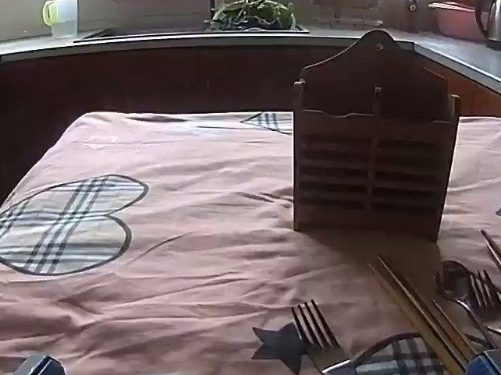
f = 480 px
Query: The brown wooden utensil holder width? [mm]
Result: Approximately 145 mm.
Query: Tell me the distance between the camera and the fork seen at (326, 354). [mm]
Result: Approximately 309 mm.
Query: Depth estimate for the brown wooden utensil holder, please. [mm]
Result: Approximately 403 mm.
